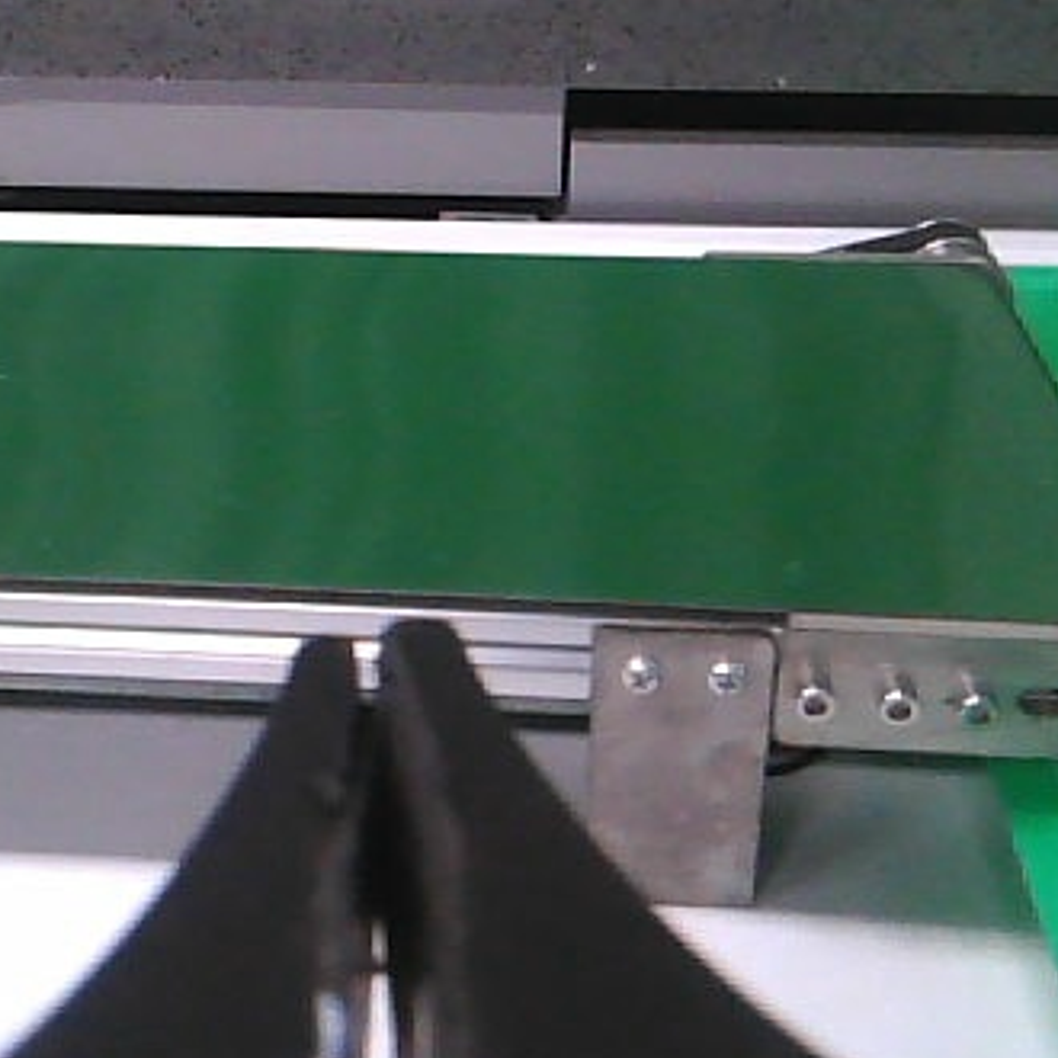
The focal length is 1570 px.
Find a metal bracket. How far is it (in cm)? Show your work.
Pixel: (681, 694)
Edge pixels: (589, 763), (763, 767)
Size in the image = √((763 − 589)² + (767 − 763)²) = 174 px
Physical size ≈ 3.3 cm
Depth = focal length × physical size / size in the image = 1570 × 3.3 / 174 = 29.8 cm
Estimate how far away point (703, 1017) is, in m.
0.067
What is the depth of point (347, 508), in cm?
32.4
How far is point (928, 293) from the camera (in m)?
0.402
